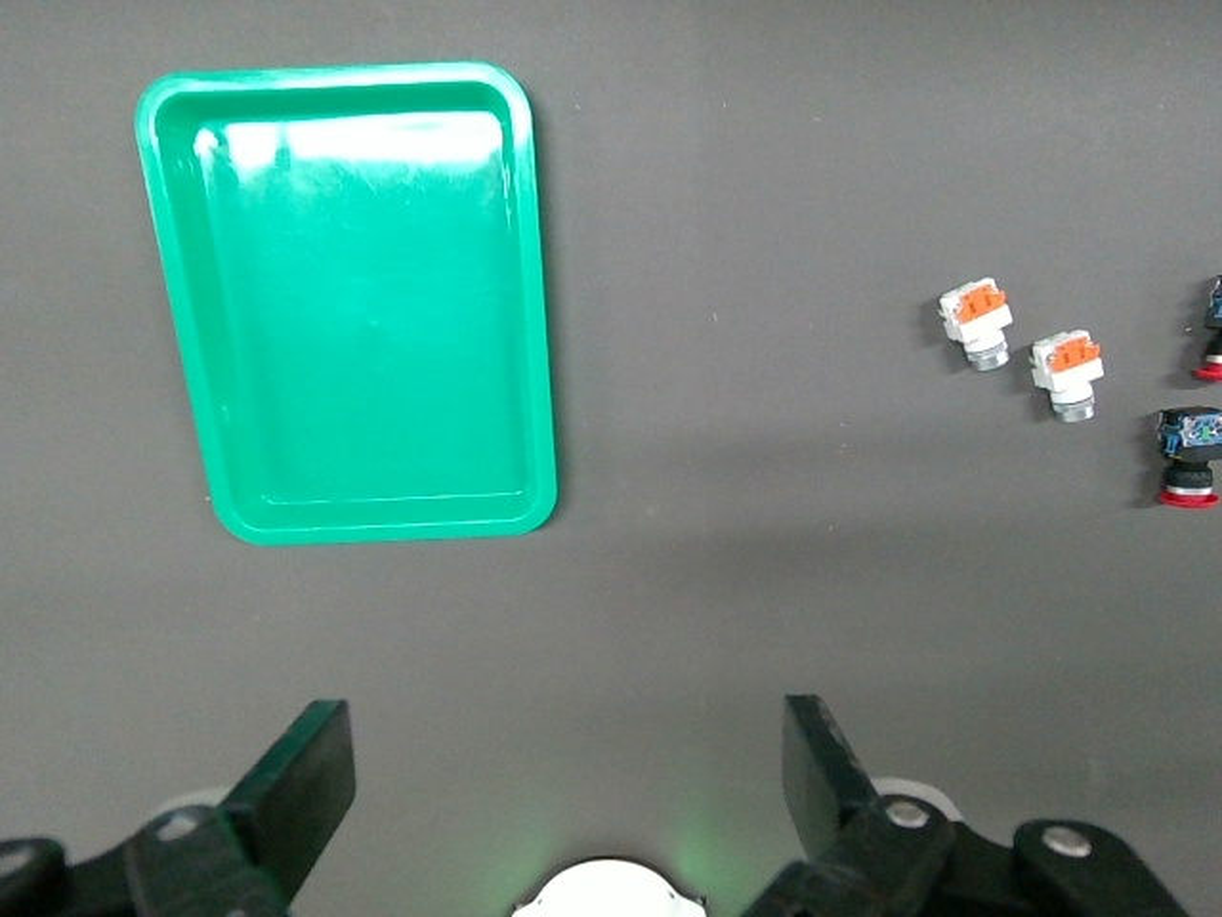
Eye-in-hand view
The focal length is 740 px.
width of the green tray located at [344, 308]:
265 mm.
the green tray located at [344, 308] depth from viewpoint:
546 mm.
